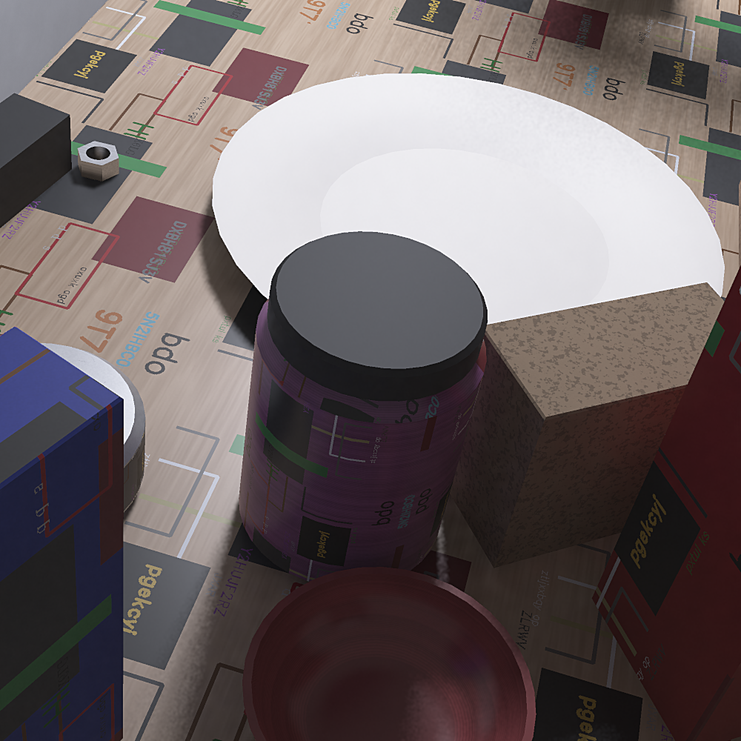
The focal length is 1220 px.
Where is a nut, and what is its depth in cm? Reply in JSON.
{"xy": [98, 161], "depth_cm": 62.9}
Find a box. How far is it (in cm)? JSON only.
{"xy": [575, 418], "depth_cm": 43.5}
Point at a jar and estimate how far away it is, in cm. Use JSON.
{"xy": [359, 402], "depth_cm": 40.1}
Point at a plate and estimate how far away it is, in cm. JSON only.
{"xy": [465, 190], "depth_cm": 66.8}
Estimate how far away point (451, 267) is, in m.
0.434
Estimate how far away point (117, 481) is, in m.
0.319
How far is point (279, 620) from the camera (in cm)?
42.7
